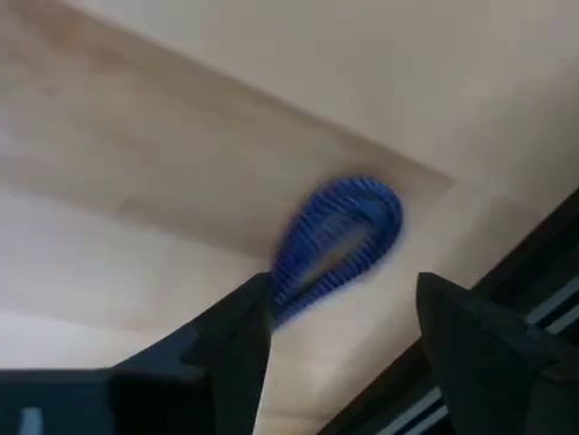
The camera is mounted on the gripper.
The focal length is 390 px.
3D dist the spot at 97,271 to the spot at 355,143 (meters): 0.084
the spot at 542,46 distance from the spot at 530,139 (meters): 0.025
the spot at 542,46 camera depth (meters): 0.083
